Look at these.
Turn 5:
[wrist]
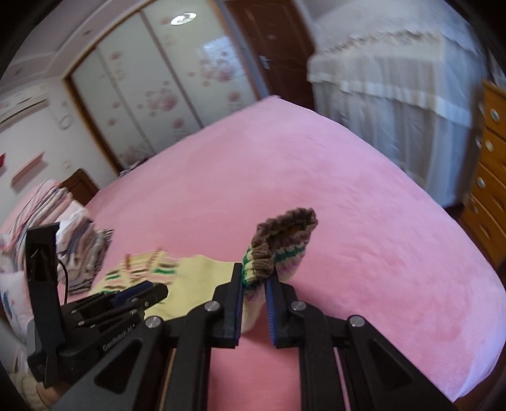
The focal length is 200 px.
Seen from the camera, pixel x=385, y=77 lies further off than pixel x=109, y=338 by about 0.497m.
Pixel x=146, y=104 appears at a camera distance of 1.721m.
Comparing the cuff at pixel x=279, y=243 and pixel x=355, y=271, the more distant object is pixel x=355, y=271.
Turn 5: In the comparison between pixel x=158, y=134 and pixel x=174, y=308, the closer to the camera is pixel x=174, y=308.
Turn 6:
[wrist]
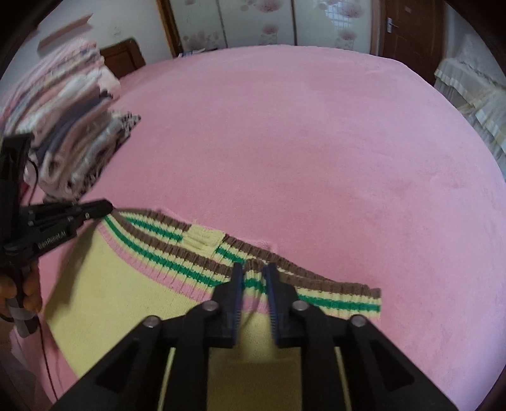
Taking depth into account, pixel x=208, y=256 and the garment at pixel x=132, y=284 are 0.070m apart.
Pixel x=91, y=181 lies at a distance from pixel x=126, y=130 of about 0.143m.
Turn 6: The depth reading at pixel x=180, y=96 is 0.423m.
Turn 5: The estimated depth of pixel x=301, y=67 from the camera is 2.061m.
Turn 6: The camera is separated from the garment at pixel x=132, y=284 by 0.131m.
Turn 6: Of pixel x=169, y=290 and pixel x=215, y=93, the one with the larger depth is pixel x=215, y=93.
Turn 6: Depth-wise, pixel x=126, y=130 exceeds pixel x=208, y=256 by 0.195m.
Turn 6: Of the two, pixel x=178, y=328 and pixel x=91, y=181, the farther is pixel x=91, y=181.
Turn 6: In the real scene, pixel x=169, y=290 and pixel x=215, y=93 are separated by 0.432m, point to point.
